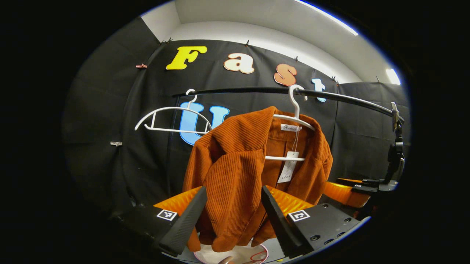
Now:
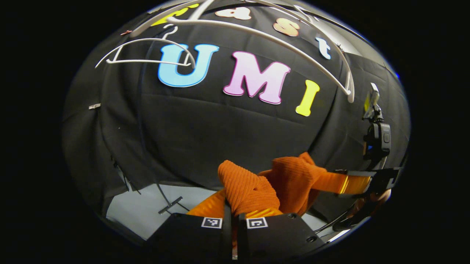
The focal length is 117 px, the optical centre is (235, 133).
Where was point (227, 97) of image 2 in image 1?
hidden
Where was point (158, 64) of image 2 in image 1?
[177, 121]
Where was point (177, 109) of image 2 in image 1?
hidden
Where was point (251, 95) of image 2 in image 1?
hidden
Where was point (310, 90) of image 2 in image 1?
hidden
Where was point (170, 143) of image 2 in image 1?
hidden
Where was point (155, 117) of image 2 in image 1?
[176, 167]
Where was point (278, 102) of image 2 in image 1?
hidden
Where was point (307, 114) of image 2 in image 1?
hidden
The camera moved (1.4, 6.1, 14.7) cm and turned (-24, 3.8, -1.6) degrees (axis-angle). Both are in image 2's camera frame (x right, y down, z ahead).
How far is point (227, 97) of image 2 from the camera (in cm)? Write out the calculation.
Same point in image 1: hidden, so can't triangulate
Estimated depth: about 61.2 cm
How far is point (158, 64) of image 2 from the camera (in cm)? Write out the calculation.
Same point in image 1: (177, 121)
Lens distortion: too large to triangulate
Estimated depth: about 43.7 cm
